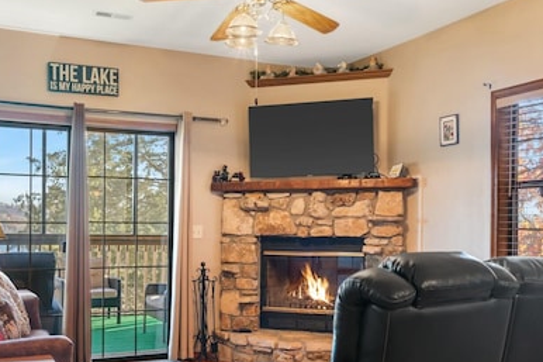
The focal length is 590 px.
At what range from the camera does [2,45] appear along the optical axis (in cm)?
496

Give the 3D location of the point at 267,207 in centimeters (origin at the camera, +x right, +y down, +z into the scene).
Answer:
(-3, 25, 556)

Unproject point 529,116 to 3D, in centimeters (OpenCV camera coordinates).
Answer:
(185, -46, 435)

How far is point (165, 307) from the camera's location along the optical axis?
18.3 ft

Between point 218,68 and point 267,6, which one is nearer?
point 267,6

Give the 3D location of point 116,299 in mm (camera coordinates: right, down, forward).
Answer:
(-1433, 1089, 5389)

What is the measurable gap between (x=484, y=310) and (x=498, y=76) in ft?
9.84

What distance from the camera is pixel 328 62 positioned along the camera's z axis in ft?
19.8

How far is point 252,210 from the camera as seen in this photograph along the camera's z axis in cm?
558

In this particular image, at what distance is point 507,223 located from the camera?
4.47 meters

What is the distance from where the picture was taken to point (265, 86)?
5.94 meters

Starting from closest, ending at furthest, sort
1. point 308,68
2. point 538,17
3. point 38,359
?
point 38,359 < point 538,17 < point 308,68

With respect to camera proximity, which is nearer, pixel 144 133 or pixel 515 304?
pixel 515 304

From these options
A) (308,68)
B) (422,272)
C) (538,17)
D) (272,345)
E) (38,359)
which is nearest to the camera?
(422,272)

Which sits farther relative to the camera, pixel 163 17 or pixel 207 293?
pixel 207 293

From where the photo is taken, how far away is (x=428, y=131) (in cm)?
519

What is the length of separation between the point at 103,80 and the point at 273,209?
191cm

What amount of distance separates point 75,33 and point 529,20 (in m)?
3.57

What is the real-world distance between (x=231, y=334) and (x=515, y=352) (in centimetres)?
358

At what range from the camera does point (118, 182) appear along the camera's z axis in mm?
5431

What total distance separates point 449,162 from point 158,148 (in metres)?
2.64

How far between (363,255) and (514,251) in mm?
1369

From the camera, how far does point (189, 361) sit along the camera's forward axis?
17.7 feet
